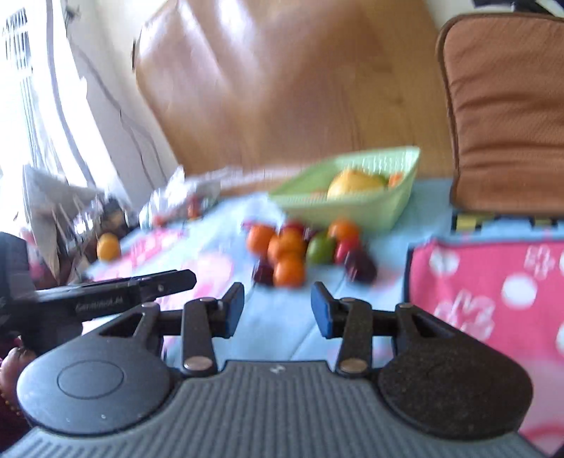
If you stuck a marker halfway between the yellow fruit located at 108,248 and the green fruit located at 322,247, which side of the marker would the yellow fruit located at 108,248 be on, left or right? Left.
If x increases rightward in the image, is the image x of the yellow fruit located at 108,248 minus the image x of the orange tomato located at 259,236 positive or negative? Negative.
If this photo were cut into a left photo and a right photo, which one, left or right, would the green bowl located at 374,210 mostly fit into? Right.
